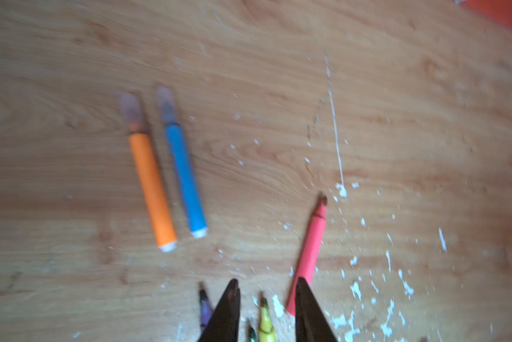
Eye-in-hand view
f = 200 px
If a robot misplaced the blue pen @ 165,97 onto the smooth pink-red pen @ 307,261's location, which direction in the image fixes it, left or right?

left

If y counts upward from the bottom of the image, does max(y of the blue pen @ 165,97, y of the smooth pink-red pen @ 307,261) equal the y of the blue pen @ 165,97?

yes

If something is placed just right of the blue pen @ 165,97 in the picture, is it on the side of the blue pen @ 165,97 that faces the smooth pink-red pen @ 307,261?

yes

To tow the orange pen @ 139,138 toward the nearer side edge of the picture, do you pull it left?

yes

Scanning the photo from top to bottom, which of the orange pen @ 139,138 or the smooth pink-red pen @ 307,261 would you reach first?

the orange pen

